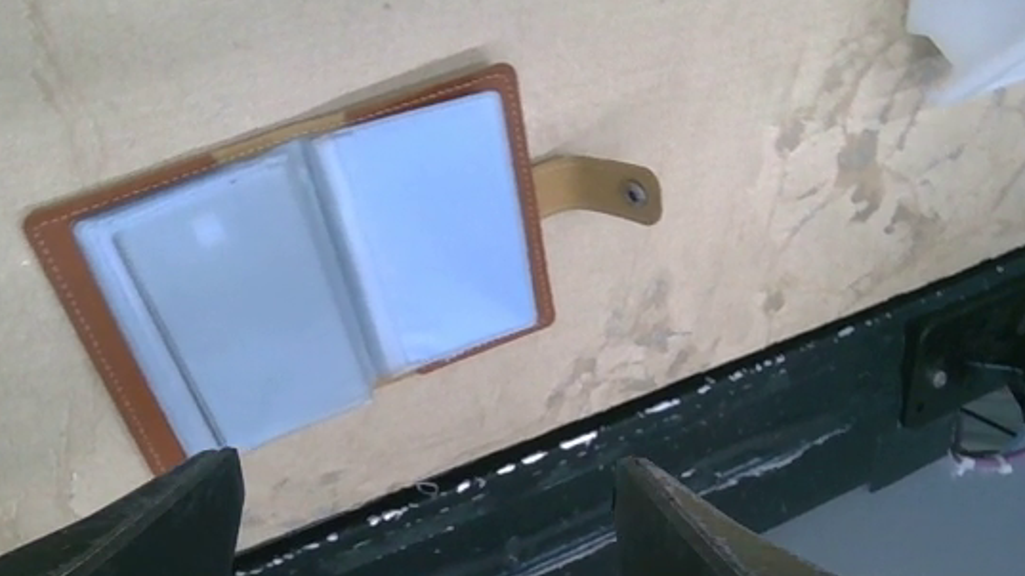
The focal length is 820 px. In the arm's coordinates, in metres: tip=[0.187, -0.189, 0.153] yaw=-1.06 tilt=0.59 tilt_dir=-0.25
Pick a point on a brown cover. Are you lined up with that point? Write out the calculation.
Brown cover: at (48, 224)
Spot straight below the gripper: (263, 249)
Offset right in the image ~ -0.059 m
Offset up in the image ~ 0.013 m
Image right, in the arm's axes = (cos(yaw), sin(yaw)) = (cos(-1.06), sin(-1.06)) = (0.489, -0.872)
Image up, in the arm's axes = (-sin(yaw), cos(yaw)) = (0.872, 0.489)
Move = offset right * image right + offset up * image up = -0.059 * (0.489, -0.872) + 0.013 * (0.872, 0.489) = (-0.018, 0.058) m
Goal = tip + move = (0.187, -0.189) + (-0.018, 0.058) = (0.169, -0.131) m
Distance to move = sqrt((-0.018)**2 + 0.058**2) = 0.061 m
Lined up (within 0.02 m)? 0.061 >= 0.02, so no
